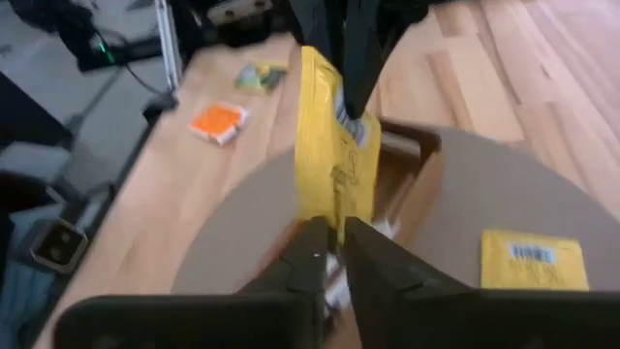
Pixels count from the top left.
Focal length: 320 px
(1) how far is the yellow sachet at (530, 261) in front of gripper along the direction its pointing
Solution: 9.9 centimetres
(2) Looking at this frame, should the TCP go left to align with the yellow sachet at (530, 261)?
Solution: no
